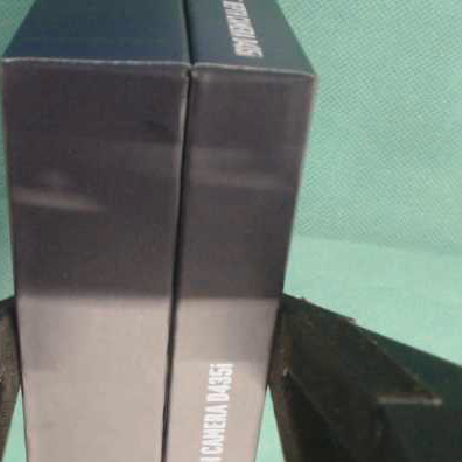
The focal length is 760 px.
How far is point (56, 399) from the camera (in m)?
0.140
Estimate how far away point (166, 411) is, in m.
0.145
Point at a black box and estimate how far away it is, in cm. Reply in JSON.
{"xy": [95, 70], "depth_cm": 10.5}
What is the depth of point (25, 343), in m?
0.134
